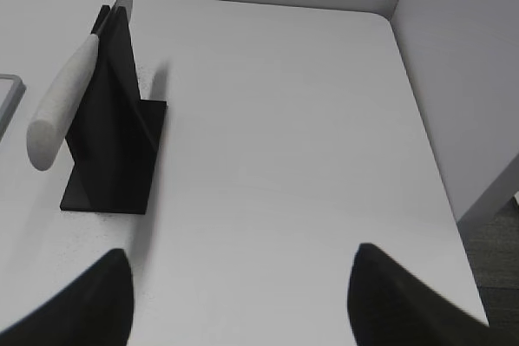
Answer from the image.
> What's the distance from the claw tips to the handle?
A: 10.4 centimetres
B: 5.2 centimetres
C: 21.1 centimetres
C
